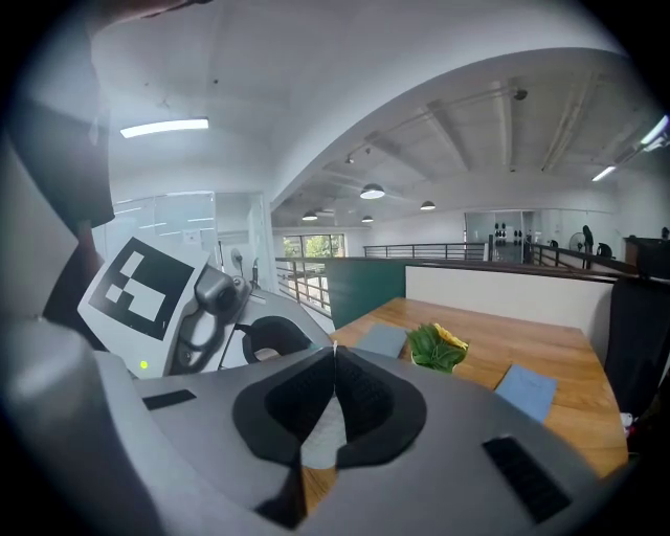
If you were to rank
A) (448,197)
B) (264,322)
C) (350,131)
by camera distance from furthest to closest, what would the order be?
(448,197), (350,131), (264,322)

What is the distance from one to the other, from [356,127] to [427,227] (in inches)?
182.72

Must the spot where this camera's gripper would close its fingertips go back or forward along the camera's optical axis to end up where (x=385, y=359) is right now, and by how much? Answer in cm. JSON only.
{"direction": "back", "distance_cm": 2.4}

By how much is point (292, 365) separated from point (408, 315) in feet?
2.457

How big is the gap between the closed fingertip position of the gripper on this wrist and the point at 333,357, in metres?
0.012

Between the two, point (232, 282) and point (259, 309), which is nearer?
point (232, 282)

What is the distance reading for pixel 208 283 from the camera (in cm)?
9.1

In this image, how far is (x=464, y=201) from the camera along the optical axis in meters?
3.819

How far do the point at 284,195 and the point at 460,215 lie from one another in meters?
5.002

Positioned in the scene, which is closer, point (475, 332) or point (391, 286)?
point (475, 332)

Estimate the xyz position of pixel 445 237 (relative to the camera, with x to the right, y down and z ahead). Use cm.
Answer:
(350.7, -96.2, 447.3)

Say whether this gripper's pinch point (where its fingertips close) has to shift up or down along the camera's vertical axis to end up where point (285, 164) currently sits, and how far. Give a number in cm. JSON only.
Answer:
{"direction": "up", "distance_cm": 167.4}

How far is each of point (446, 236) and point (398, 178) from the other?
2418 millimetres

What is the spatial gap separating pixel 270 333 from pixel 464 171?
5.495 metres

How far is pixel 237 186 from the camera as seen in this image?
2395 millimetres

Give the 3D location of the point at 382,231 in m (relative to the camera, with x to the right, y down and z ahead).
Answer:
(1.671, -1.273, 5.544)

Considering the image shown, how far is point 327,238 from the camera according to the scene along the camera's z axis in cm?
514.0

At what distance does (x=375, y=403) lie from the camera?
0.066m

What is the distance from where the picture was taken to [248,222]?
323.5 cm

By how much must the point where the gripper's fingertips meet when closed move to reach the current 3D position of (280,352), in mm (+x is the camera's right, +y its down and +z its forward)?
(-46, 28, 28)

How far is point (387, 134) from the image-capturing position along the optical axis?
236.1 cm

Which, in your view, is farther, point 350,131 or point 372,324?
point 350,131

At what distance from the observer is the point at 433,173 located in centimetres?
359.6

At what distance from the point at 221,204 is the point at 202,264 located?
143.95 inches

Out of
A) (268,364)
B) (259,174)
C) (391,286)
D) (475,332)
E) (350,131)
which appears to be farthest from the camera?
(259,174)

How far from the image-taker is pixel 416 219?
5008mm

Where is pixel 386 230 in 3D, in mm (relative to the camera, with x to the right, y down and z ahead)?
(1814, -1305, 5492)
